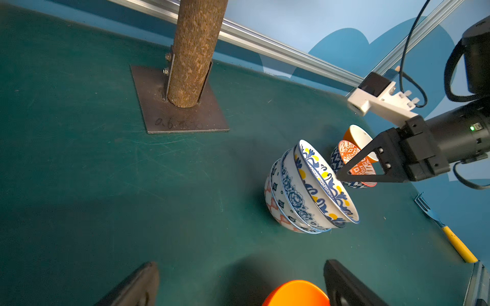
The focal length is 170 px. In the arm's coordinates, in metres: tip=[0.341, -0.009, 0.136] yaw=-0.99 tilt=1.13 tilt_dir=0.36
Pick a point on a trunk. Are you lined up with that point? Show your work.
Trunk: pixel (194, 52)
Where the gripper would land, going straight down: (193, 277)
Gap right in the picture ≈ -0.057 m
Gap up in the picture ≈ 0.226 m
Picture right, in the arm's axes = (cos(yaw), sin(yaw)) = (cos(-0.99), sin(-0.99)) = (0.549, -0.836)
Picture up, in the arm's axes = (-sin(yaw), cos(yaw)) = (0.836, 0.549)
Move = gap right × picture right + gap up × picture up = -0.057 × (0.549, -0.836) + 0.226 × (0.836, 0.549) = (0.158, 0.172) m
Goal = tip + move = (0.341, -0.009) + (0.158, 0.172) = (0.499, 0.163) m
Length of the move = √(0.158² + 0.172²) = 0.234 m
Lined up (within 0.02 m)? 0.234 ≥ 0.02, so no
